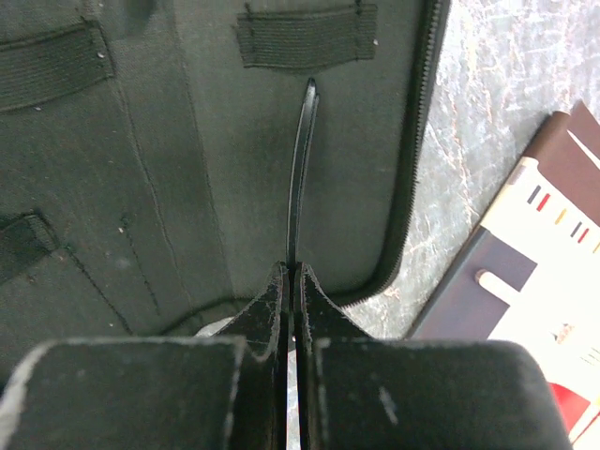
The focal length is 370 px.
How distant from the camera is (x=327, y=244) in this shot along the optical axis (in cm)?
16.7

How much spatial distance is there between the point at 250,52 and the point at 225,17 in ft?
0.042

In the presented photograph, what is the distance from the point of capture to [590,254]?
0.308 metres

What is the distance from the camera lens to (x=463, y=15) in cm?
18.7

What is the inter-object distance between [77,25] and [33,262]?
0.084m

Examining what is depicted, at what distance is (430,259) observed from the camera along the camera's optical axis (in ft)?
0.790

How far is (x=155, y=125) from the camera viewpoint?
0.130 m

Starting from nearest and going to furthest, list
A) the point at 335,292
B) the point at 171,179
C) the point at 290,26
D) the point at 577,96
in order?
the point at 290,26 < the point at 171,179 < the point at 335,292 < the point at 577,96

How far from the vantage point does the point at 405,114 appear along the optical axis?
0.132 meters

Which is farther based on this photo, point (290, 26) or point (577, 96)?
point (577, 96)

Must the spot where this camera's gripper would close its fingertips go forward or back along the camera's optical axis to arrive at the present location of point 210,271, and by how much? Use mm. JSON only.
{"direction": "forward", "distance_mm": 30}

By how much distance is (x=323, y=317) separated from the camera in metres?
0.094

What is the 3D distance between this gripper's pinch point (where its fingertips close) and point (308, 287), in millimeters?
31

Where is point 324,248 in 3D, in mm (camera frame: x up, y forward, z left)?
(-11, 168, -12)

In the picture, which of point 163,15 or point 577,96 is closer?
point 163,15

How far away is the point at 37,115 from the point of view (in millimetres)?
114

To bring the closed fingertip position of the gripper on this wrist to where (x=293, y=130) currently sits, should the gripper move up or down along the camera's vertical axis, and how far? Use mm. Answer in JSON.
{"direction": "up", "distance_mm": 56}

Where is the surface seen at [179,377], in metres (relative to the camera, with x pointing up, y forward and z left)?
(-0.014, 0.033, 0.011)

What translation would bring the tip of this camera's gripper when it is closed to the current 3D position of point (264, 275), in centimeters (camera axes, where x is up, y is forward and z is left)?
(-0.5, 4.1, 1.5)

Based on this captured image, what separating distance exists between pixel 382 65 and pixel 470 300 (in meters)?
0.208

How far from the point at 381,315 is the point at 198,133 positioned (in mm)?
169

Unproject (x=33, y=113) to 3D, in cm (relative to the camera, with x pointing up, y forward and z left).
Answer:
(3.5, 11.3, 8.3)

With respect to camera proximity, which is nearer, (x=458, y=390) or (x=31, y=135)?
(x=458, y=390)

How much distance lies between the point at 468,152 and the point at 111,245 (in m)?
0.200

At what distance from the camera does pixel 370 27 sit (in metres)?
0.113

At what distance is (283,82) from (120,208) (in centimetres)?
7.8

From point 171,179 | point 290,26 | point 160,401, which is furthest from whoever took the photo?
point 171,179
